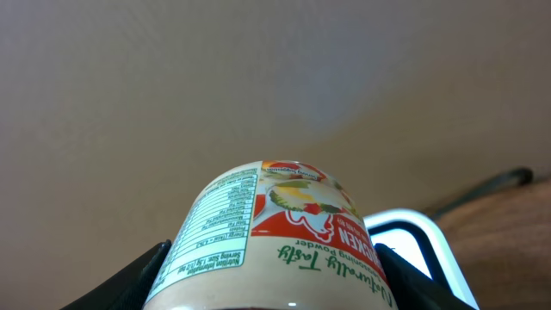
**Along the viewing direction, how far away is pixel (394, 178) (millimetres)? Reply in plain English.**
It's roughly 245 millimetres from the lens.

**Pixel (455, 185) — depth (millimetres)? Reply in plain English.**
The camera is 244 millimetres from pixel (455, 185).

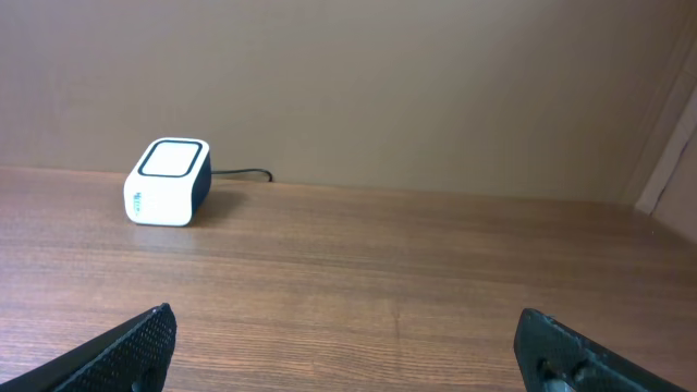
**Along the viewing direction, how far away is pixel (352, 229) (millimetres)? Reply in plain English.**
It's roughly 508 millimetres from the lens.

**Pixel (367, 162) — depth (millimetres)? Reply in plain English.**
The camera is 629 millimetres from pixel (367, 162).

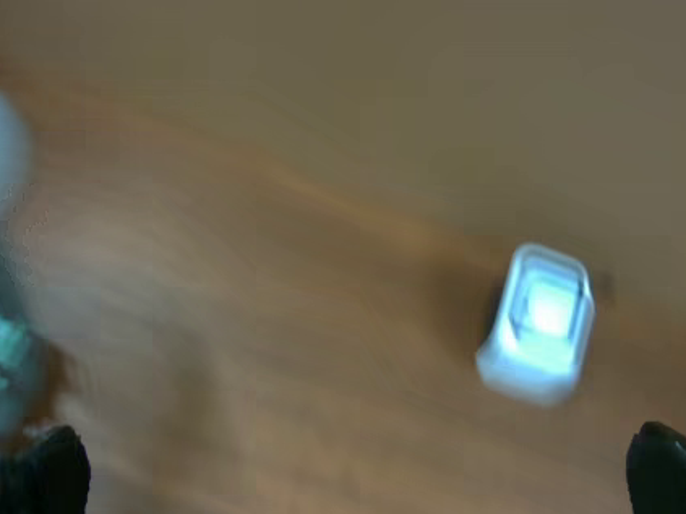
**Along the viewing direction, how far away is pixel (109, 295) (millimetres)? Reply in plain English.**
It's roughly 530 millimetres from the lens.

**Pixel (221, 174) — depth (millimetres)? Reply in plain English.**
The camera is 634 millimetres from pixel (221, 174).

